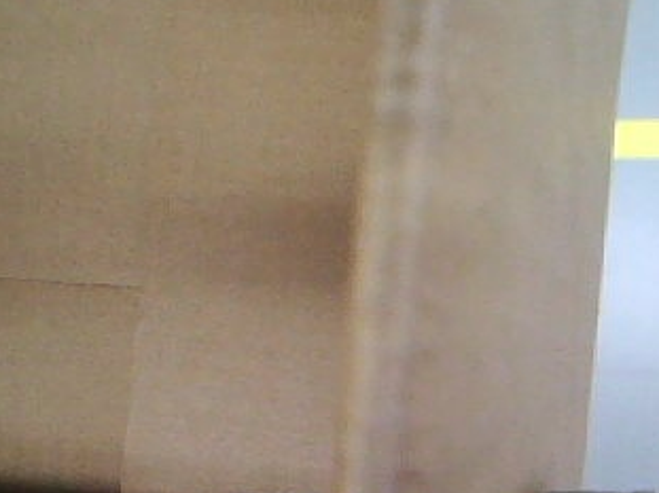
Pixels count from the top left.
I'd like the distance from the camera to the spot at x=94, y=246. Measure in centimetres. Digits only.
34.8
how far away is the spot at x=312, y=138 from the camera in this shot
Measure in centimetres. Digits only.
32.5
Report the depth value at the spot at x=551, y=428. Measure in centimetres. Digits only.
12.2
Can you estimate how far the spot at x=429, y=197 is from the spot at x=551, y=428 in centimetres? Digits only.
6.2
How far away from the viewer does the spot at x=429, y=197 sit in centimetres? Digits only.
6.9
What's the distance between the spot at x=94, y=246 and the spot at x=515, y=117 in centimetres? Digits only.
27.3
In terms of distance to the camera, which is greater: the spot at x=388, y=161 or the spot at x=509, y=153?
spot at x=509, y=153
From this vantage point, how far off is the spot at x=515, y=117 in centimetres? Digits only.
9.1
